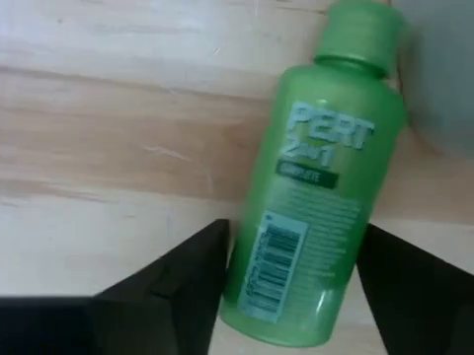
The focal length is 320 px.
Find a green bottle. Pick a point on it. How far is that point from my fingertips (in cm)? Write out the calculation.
Where the fingertips would meet: pixel (291, 233), depth ≈ 10.9 cm
Green bottle: pixel (315, 187), depth ≈ 8.0 cm
Forward = object depth − fingertip depth = 8.0 − 10.9 = -2.9 cm
Right of the fingertips ≈ 0.3 cm
Down from the fingertips ≈ -1.6 cm
Total distance = √(forward² + right² + down²) = √((-2.9)² + 0.3² + (-1.6)²) = 3.3 cm
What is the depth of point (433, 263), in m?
0.072
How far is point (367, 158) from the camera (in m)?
0.080
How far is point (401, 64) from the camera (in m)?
0.100
